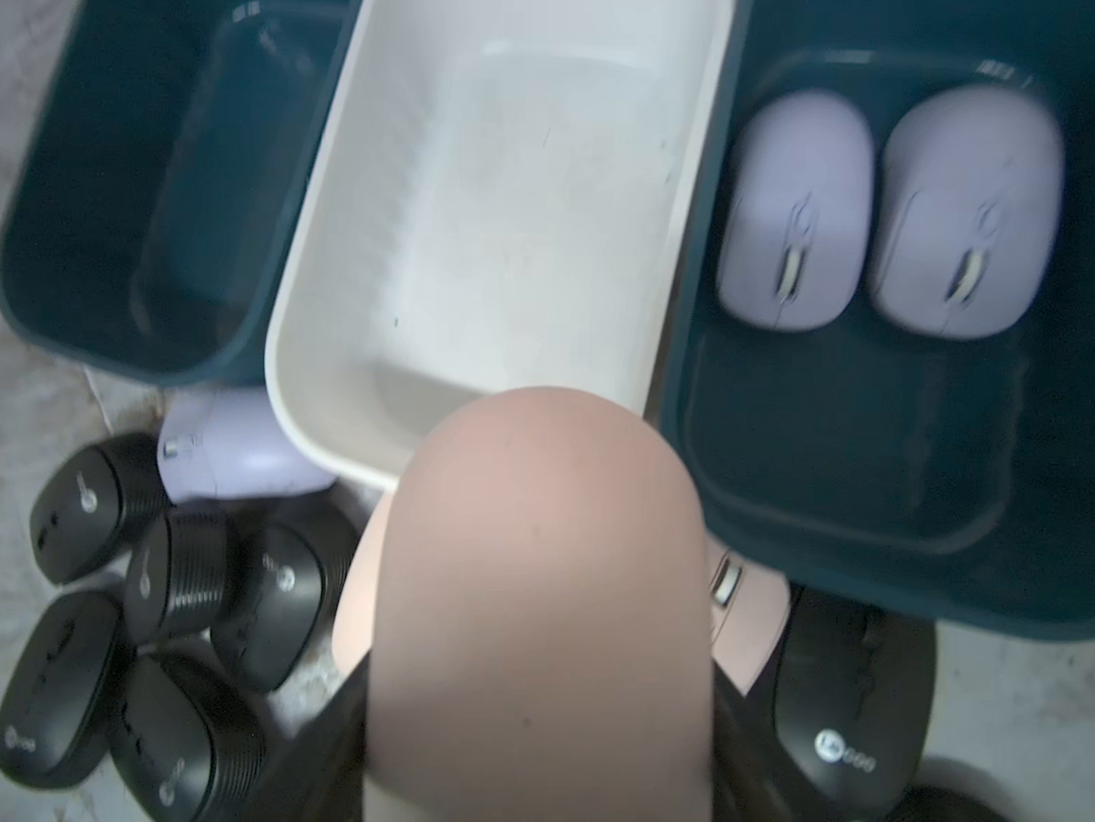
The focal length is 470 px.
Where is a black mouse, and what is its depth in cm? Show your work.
Pixel: (50, 742)
Endpoints: (13, 674), (113, 702)
Apparent size = sqrt((113 - 13)^2 + (702 - 674)^2) = 104 px
Physical size: about 5.7 cm
Distance from the camera = focal length * physical size / apparent size = 470 * 5.7 / 104 = 25.8 cm
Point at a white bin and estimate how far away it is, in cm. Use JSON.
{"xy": [494, 216], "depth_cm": 25.6}
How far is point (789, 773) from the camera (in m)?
0.07
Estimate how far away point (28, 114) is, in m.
0.33
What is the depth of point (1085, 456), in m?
0.17
